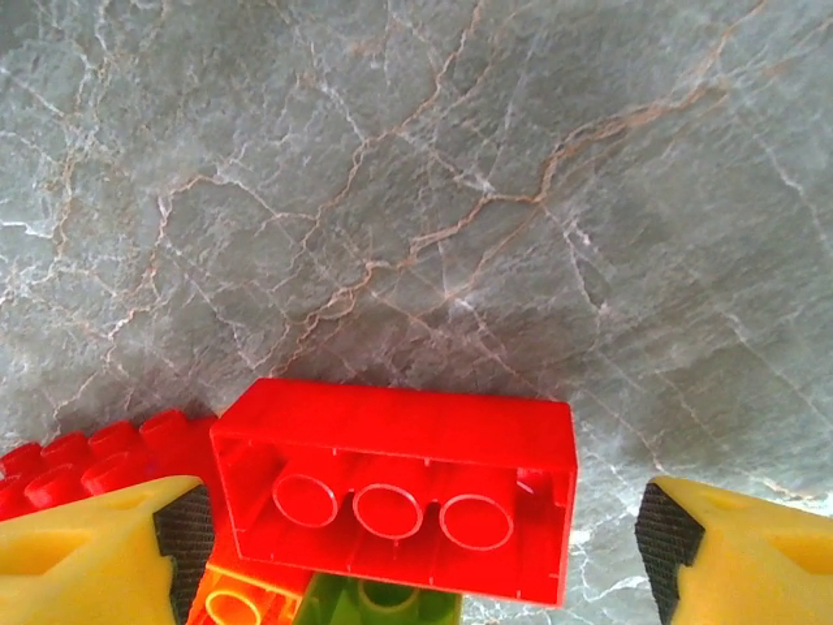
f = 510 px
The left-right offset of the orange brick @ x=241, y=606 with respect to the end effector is 4.1 centimeters to the left.
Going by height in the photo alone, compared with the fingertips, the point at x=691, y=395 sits higher.
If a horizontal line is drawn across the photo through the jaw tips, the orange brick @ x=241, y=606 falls below it.
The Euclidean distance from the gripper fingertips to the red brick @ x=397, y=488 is 0.8 centimeters.
